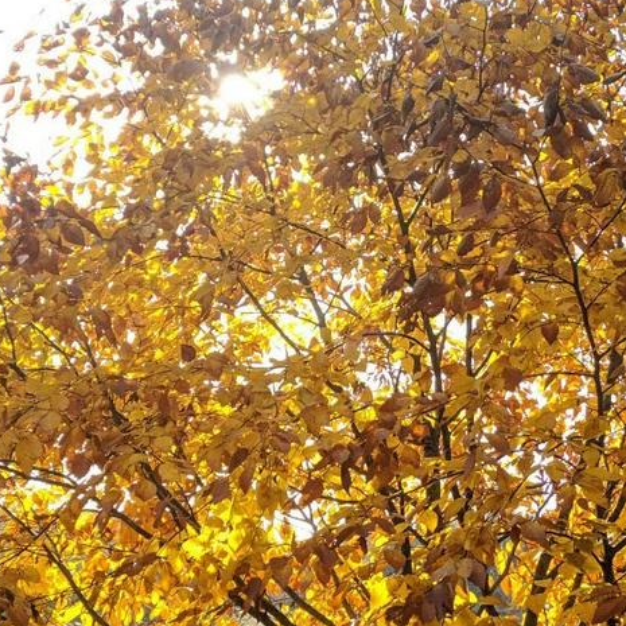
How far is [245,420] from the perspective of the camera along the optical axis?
98.2 inches

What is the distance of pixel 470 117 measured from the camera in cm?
216

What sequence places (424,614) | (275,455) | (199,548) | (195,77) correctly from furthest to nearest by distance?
1. (195,77)
2. (199,548)
3. (275,455)
4. (424,614)

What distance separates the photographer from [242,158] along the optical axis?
10.6 feet

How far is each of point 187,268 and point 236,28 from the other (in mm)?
1130

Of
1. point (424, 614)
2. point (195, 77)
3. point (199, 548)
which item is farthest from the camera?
point (195, 77)

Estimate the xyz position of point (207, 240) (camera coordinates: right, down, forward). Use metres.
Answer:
(-0.51, -0.35, 3.76)

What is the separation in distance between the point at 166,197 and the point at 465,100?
4.13 feet

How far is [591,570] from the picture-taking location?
2156 mm

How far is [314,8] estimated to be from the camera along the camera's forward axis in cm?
402

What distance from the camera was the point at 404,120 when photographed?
291cm

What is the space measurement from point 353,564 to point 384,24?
8.53 ft

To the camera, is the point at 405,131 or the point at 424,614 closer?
the point at 424,614

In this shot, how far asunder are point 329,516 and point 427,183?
1527 millimetres

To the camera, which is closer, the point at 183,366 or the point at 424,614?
the point at 424,614

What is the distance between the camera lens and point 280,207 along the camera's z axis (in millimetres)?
3952

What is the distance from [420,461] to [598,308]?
32.5 inches

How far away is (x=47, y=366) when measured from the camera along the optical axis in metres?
3.23

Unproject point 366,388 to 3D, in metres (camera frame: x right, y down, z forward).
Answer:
(0.22, 0.31, 3.13)

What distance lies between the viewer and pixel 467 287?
2752mm

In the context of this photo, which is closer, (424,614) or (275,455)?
(424,614)

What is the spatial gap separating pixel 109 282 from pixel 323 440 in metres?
1.57

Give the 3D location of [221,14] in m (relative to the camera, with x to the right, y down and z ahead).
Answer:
(-0.43, -1.41, 3.71)
